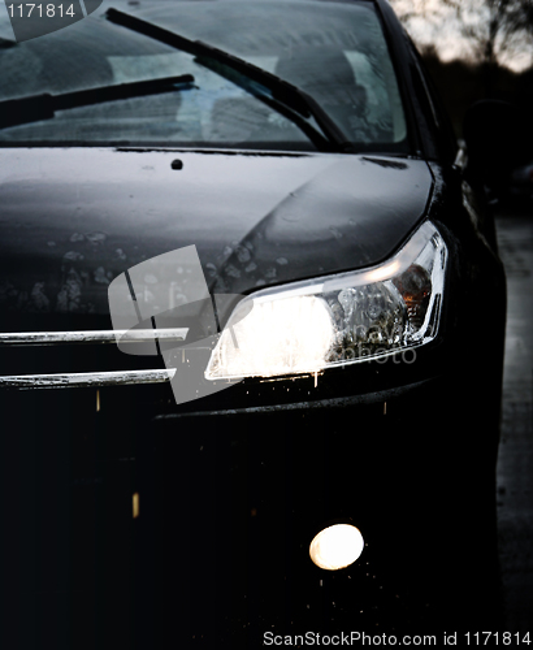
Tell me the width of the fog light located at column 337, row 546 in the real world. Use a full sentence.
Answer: Measured across, the fog light located at column 337, row 546 comes to 0.1 metres.
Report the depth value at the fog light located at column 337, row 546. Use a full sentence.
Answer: The fog light located at column 337, row 546 is at a depth of 2.0 metres.
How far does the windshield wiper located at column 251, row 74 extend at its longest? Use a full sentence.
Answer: End to end, the windshield wiper located at column 251, row 74 spans about 0.7 metres.
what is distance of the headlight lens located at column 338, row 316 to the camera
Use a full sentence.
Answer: The headlight lens located at column 338, row 316 has a depth from the camera of 2.0 metres.
